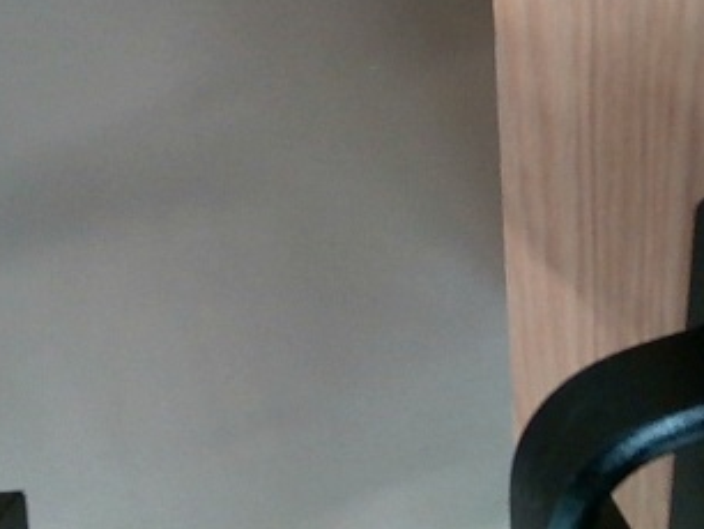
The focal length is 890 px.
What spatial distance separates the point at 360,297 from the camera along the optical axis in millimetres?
428

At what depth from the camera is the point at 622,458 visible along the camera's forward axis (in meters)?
0.124

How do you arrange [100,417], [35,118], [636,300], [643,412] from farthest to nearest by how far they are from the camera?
[100,417] → [35,118] → [636,300] → [643,412]

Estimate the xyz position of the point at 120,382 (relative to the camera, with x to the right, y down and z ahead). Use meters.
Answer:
(-0.108, 0.055, 0.423)

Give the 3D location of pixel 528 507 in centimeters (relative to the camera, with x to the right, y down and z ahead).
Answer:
(2.6, 3.5, 13.3)

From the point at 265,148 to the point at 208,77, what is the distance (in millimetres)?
41

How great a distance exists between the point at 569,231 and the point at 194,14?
0.202m

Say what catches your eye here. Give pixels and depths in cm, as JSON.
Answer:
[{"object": "handle", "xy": [691, 415], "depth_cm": 12.4}]

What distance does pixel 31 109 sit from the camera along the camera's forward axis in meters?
0.341

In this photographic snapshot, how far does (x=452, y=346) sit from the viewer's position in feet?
1.503

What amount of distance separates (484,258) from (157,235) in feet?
0.509

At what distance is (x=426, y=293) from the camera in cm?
43.6

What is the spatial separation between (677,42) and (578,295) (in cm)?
6.7

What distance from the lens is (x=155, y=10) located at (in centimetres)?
33.1

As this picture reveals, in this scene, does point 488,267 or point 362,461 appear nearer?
point 488,267

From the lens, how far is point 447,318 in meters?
0.448

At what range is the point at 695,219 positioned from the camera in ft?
0.451

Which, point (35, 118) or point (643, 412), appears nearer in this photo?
point (643, 412)
